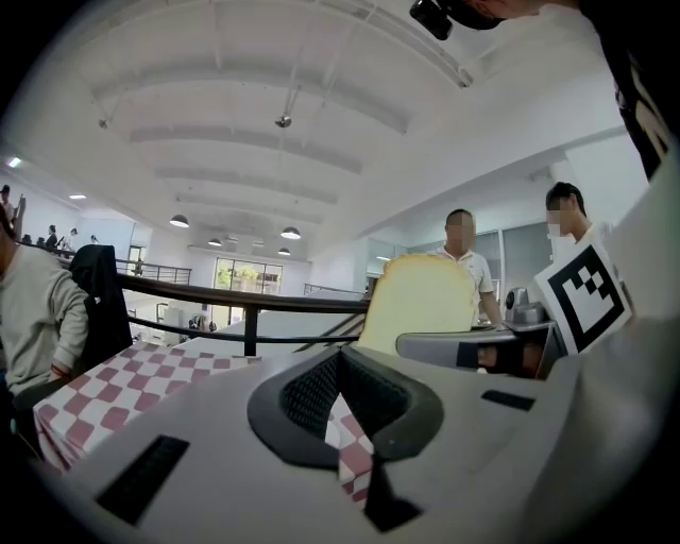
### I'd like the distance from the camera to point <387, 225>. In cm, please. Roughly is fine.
262

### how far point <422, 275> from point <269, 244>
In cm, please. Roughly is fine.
665

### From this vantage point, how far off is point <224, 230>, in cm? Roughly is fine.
553

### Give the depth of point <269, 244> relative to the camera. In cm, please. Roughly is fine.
604

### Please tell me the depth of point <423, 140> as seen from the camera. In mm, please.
1643

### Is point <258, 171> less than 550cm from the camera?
Yep

